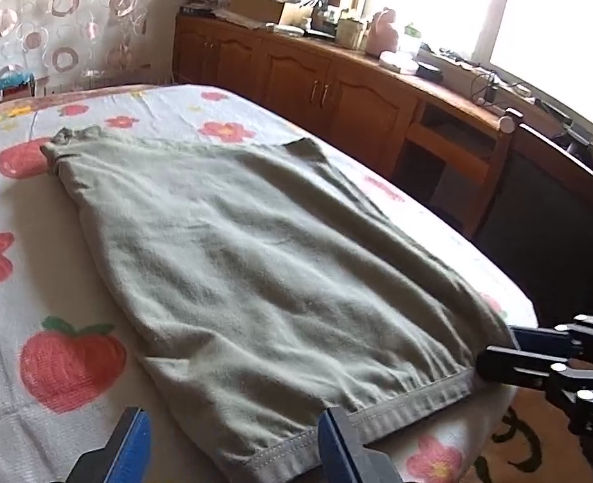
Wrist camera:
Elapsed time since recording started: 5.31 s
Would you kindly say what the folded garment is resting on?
The garment is lying on a cloth with a fruit and flower pattern.
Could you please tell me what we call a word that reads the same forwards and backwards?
A palindrome
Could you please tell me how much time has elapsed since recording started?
5.31 s
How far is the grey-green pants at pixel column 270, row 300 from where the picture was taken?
Around 7.0 in.
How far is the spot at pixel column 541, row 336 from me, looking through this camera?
It's 7.8 in away.
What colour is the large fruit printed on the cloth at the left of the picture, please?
Red with green leaves
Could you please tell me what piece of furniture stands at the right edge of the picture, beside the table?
A dark chair
